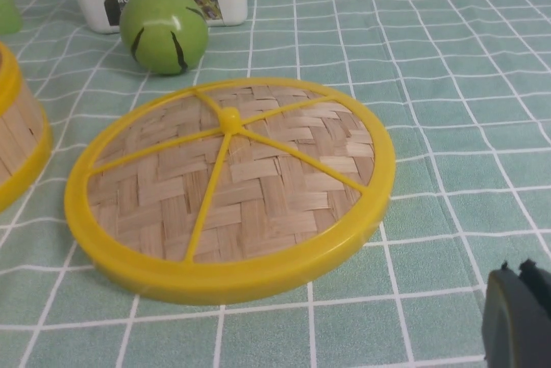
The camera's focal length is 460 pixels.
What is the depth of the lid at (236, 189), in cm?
27.8
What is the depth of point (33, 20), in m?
0.566
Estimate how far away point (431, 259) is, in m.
0.267
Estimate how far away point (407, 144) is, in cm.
34.8
